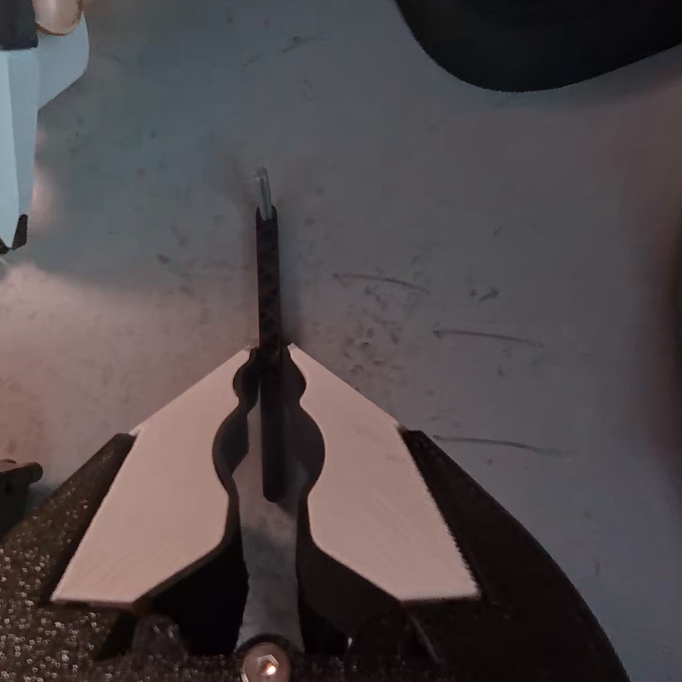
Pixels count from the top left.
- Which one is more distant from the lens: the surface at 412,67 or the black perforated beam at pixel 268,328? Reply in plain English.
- Comparing the black perforated beam at pixel 268,328 and the surface at 412,67, the more distant object is the surface at 412,67.
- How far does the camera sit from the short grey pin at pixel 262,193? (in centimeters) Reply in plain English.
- The short grey pin at pixel 262,193 sits 15.6 centimeters from the camera.
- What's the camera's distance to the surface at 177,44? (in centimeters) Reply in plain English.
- Along the camera's viewing axis, the surface at 177,44 is 17.7 centimeters out.
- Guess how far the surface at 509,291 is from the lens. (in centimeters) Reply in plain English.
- Along the camera's viewing axis, the surface at 509,291 is 16.7 centimeters out.
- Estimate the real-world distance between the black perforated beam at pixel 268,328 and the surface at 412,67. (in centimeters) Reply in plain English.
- In the real scene, the black perforated beam at pixel 268,328 and the surface at 412,67 are separated by 11.4 centimeters, point to point.
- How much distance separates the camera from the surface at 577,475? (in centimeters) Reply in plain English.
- From the lens, the surface at 577,475 is about 15.4 centimeters away.
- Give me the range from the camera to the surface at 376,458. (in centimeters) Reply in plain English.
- The depth of the surface at 376,458 is 9.0 centimeters.
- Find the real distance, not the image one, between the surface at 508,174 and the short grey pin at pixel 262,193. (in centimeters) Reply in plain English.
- The segment joining the surface at 508,174 and the short grey pin at pixel 262,193 has a length of 9.0 centimeters.
